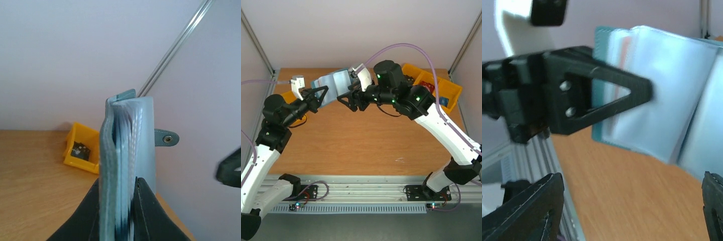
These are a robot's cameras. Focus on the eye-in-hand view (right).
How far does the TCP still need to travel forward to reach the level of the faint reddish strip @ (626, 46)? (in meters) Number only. 0.084
